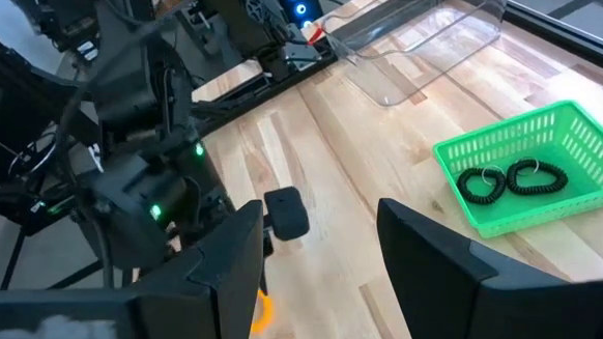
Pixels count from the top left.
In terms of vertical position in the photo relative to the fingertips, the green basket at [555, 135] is further up.
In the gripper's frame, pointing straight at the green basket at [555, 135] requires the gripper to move down.
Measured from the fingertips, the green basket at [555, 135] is 40.3 centimeters away.
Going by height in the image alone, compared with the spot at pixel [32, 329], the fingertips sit higher.
